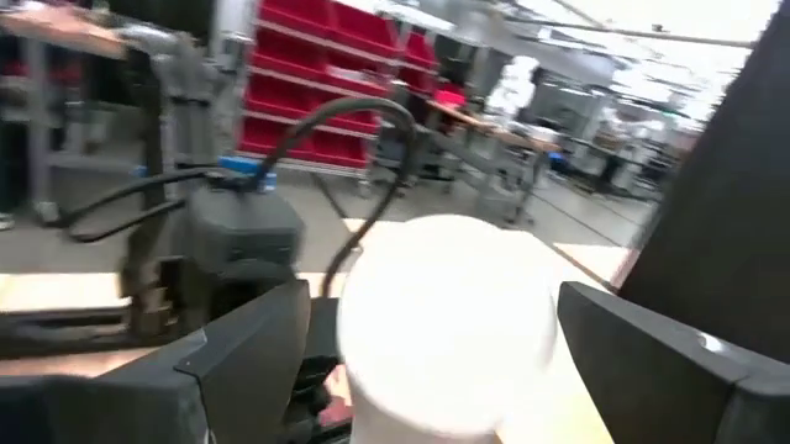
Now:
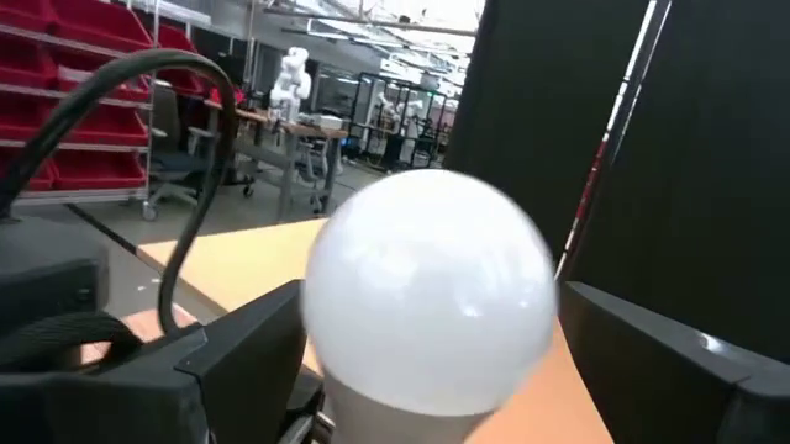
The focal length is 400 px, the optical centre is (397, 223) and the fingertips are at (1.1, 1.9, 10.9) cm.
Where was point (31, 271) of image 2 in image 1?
[256, 230]
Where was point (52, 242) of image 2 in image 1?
[275, 213]
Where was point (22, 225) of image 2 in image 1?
[265, 196]
